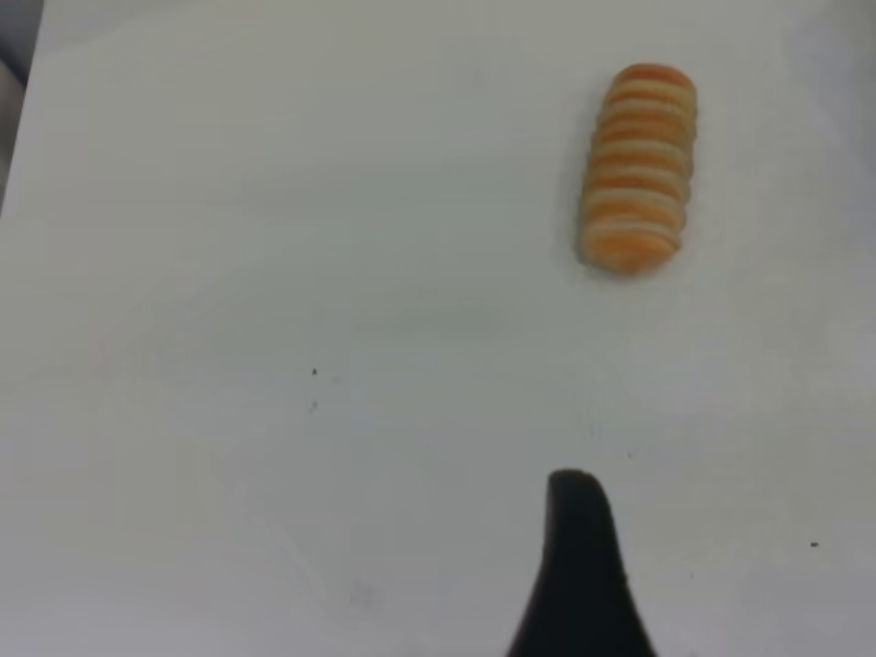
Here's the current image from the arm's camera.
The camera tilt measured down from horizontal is 66 deg.
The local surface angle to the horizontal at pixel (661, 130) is 10 deg.
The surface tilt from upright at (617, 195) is 72 deg.
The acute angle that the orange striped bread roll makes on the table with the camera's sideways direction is 78 deg.
